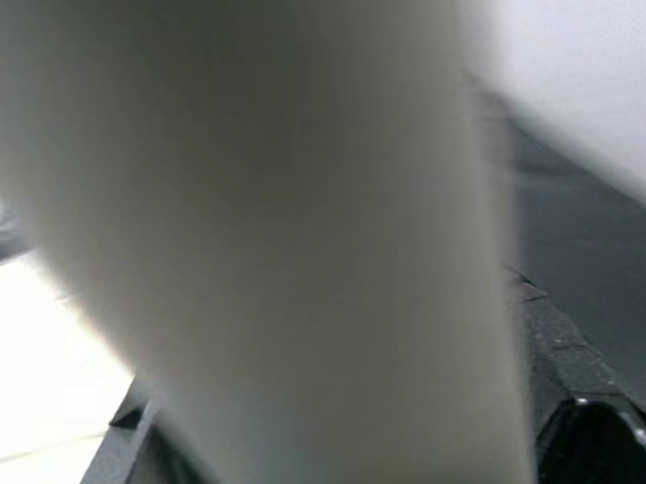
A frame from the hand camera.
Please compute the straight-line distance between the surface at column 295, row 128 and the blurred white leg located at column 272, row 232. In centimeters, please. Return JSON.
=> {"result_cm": 1.1}
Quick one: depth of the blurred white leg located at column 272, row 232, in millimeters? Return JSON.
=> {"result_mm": 41}
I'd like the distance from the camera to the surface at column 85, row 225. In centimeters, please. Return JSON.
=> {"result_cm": 4.4}
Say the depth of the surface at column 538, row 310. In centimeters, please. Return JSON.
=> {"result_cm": 6.2}
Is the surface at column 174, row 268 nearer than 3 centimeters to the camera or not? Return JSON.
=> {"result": false}
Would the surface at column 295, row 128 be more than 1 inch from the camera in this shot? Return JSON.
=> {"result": true}
